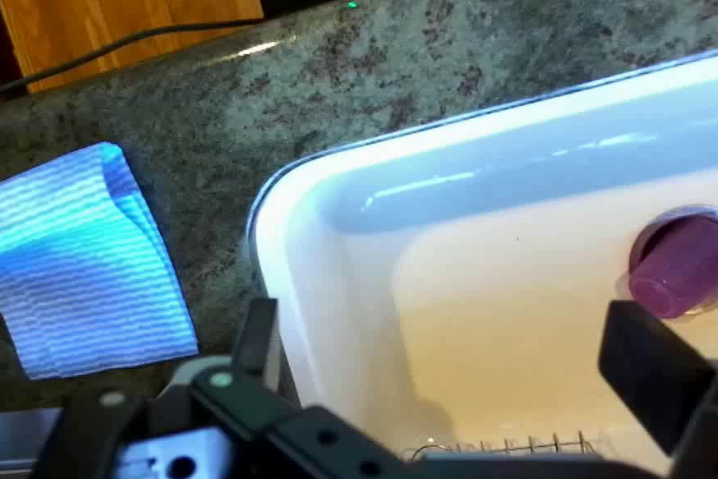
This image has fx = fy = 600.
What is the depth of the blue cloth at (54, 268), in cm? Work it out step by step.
Physical size ≈ 16.7 cm
Endpoints: (15, 176), (98, 372)
Size in pixels = sqrt((98 - 15)^2 + (372 - 176)^2) = 213 px
Distance from the camera = focal length * physical size / size in pixels = 600 * 16.7 / 213 = 47.0 cm
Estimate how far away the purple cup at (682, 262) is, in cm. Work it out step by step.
Physical size ≈ 7.8 cm
Endpoints: (666, 229), (703, 303)
Size in pixels = sqrt((703 - 666)^2 + (303 - 229)^2) = 83 px
Distance from the camera = focal length * physical size / size in pixels = 600 * 7.8 / 83 = 56.4 cm
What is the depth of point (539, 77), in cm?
37.9
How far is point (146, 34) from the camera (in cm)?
152.3
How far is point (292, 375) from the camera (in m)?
0.483
